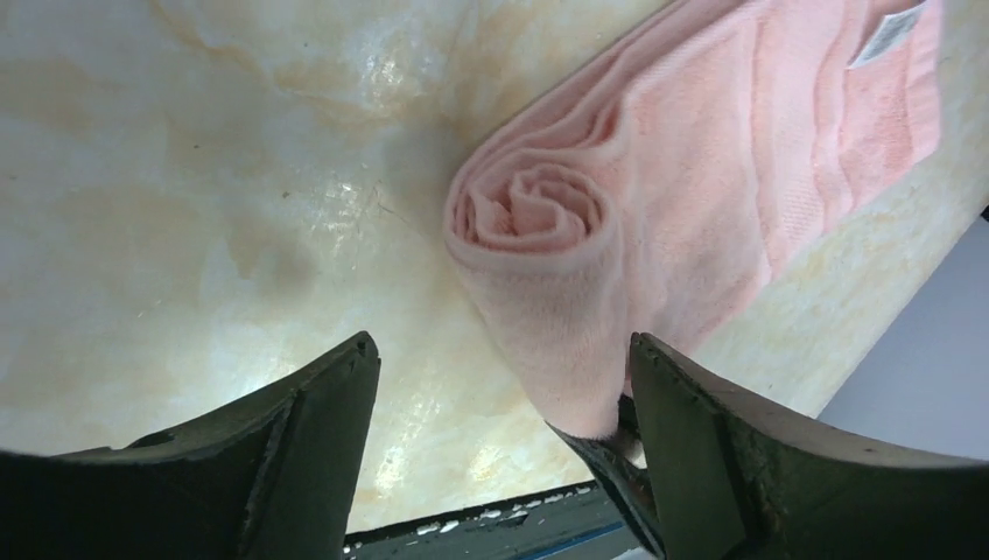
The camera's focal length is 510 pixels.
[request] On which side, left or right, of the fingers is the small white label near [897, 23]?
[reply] right
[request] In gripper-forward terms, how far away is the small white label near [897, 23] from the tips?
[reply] roughly 17.4 cm
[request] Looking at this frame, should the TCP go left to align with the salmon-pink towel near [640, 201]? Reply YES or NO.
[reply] NO
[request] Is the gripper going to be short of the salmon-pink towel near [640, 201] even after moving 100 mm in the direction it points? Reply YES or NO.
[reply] NO
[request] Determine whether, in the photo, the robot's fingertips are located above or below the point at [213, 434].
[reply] above
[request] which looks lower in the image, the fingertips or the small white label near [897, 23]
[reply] the fingertips
